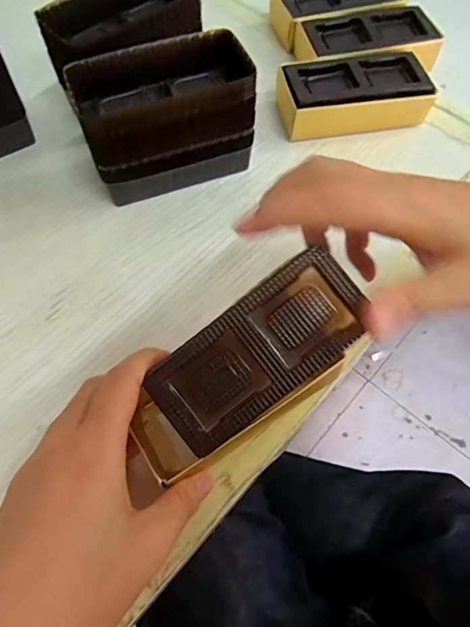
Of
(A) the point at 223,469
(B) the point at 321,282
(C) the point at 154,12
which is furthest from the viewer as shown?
(C) the point at 154,12

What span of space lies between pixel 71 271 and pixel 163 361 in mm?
123

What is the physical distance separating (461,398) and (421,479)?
0.662m

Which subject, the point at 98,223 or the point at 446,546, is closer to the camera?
the point at 98,223

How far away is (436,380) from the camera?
40.94 inches

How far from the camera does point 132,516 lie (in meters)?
0.184

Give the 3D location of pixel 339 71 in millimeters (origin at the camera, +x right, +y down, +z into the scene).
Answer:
(84, -194, 358)

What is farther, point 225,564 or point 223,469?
point 225,564

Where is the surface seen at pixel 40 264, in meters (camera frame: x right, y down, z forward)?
(-0.132, -0.033, 0.305)

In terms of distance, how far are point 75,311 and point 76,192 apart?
0.103m

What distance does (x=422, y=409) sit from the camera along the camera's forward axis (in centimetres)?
101.1

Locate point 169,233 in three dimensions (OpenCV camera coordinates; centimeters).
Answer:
(-4.8, -5.8, 32.5)

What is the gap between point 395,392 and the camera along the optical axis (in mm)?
1023

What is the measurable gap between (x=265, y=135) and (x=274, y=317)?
21.4cm

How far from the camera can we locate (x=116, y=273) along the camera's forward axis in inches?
12.14

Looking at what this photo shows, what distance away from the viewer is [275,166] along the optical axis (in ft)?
1.152

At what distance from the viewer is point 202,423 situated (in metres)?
0.217

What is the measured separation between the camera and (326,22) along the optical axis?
1.284ft

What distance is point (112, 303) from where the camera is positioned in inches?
11.72

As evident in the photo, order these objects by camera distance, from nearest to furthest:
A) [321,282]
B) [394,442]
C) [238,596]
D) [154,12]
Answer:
[321,282], [238,596], [154,12], [394,442]

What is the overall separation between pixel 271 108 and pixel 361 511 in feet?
1.209

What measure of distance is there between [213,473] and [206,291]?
117 mm

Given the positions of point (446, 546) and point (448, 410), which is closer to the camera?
point (446, 546)
